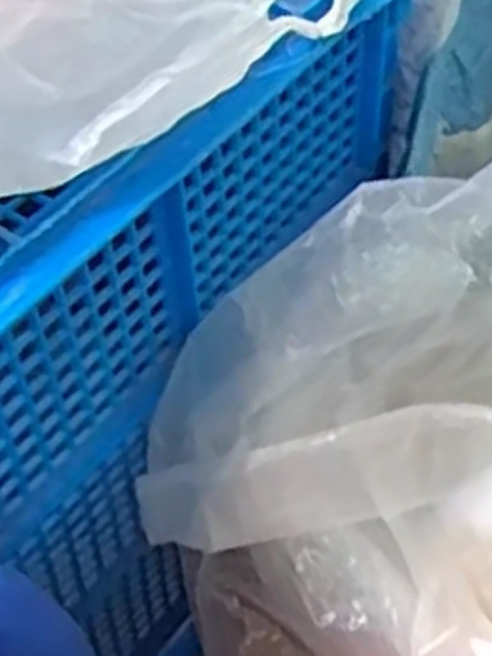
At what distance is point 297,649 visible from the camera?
1.938ft

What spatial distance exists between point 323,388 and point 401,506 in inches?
2.98

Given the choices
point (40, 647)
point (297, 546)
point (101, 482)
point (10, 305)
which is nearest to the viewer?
point (40, 647)

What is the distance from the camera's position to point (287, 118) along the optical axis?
0.632 metres

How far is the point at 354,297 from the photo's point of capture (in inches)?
22.08

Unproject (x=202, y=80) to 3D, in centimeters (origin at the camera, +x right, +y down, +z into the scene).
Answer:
(-2.2, -12.3, 53.3)

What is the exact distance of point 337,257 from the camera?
1.861 feet

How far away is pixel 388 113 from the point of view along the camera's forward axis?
726mm

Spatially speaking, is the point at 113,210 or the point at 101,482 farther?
the point at 101,482

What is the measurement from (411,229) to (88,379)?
0.616ft

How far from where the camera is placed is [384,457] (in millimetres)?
580

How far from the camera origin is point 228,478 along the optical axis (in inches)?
22.00

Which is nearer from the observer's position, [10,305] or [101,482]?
[10,305]

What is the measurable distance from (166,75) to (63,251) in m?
0.099

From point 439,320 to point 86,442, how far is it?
0.203m

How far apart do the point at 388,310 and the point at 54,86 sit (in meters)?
0.205

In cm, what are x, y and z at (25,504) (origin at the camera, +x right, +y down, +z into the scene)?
(-11.7, 9.3, 58.4)

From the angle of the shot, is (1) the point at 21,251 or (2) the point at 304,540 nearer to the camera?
(1) the point at 21,251

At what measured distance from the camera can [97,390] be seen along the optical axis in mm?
595

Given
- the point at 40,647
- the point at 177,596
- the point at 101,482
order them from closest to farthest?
the point at 40,647
the point at 101,482
the point at 177,596

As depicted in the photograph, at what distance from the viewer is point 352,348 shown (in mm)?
584

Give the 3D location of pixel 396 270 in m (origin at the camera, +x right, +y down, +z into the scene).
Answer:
(0.077, -0.030, 0.566)
